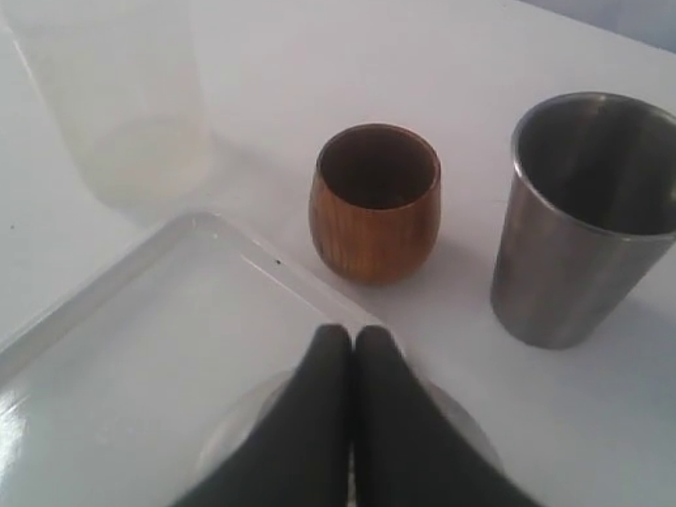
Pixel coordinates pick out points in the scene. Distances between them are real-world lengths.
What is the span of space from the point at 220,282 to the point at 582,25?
370mm

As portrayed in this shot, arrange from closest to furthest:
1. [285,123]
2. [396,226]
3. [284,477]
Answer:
[284,477] < [396,226] < [285,123]

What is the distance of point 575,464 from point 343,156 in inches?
7.49

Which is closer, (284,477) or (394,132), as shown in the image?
(284,477)

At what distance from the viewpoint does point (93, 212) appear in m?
0.429

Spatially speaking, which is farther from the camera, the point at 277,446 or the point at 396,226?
the point at 396,226

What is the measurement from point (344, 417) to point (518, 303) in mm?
264

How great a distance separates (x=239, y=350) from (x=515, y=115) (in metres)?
0.263

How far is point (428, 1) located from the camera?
570mm

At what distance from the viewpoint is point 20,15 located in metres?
0.358

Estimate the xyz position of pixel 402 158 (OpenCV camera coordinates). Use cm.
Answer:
(3.7, -5.2, 37.0)

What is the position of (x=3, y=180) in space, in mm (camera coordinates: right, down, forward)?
(-213, -47, 447)

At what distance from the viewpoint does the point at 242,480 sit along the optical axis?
0.256 ft

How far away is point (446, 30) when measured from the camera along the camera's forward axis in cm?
54.6

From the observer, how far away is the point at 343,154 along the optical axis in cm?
36.4

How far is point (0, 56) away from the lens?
0.524 meters

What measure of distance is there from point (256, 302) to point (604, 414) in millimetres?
188

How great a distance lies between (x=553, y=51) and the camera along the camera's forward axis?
1.734 feet

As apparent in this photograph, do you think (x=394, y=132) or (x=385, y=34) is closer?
(x=394, y=132)

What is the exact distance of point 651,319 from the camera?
0.377 metres

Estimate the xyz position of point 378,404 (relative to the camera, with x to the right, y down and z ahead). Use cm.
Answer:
(0.6, 2.1, 9.8)

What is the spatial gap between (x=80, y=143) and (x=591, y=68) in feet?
1.214

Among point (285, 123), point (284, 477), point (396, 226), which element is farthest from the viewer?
point (285, 123)
